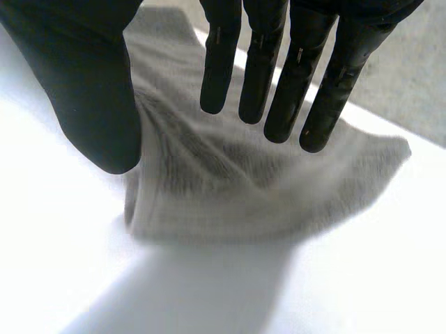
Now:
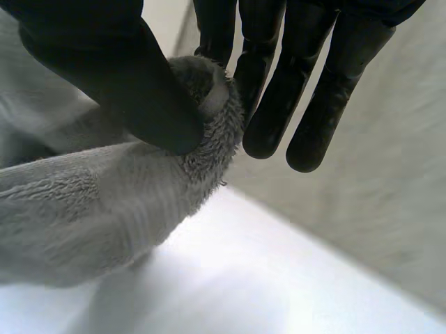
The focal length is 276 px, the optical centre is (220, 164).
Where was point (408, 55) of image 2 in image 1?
out of view
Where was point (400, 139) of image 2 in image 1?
out of view
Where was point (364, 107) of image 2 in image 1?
out of view
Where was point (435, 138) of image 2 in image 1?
out of view
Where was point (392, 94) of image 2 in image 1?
out of view
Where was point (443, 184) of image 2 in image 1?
out of view
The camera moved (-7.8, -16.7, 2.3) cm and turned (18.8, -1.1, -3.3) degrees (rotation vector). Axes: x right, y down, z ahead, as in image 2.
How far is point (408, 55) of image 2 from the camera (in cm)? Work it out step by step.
Match in image 1: out of view, so can't triangulate
Depth ~ 54.1 cm
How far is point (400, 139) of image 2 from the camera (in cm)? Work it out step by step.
Match in image 1: out of view, so can't triangulate
Depth ~ 55.5 cm
